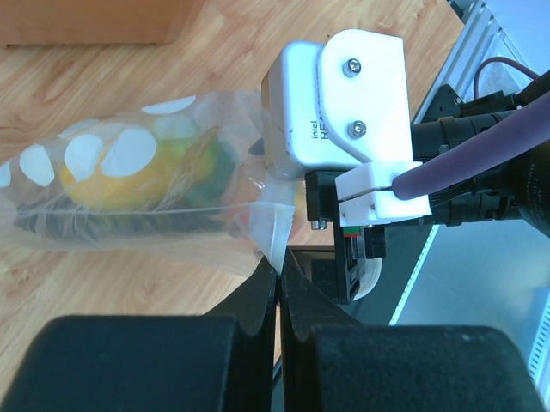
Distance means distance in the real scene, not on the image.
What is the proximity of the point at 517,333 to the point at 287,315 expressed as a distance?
0.71m

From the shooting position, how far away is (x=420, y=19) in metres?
0.54

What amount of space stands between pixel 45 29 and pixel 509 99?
47.3 cm

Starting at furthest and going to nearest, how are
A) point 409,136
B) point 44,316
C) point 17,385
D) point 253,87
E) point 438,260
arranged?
point 438,260 > point 253,87 > point 44,316 > point 409,136 > point 17,385

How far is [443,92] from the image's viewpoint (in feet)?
1.78

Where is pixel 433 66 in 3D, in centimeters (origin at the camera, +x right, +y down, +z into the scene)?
(25.2, -23.4, 54.7)

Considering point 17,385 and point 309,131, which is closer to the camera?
point 17,385

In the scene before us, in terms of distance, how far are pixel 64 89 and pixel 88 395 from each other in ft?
1.20

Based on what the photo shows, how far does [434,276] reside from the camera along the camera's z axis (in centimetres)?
51.6

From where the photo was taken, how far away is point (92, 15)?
25.3 cm

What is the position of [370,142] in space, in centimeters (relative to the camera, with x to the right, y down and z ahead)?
(2.8, -2.0, 10.3)

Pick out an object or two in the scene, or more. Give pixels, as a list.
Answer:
- polka-dotted zip-top bag (129, 197)

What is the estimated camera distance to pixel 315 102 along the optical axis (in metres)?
0.10

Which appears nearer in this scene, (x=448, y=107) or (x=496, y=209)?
(x=496, y=209)

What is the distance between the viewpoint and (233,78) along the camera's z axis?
0.39m

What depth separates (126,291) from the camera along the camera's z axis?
330 mm

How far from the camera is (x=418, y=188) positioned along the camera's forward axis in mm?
87

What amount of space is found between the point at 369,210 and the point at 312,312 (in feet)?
0.11
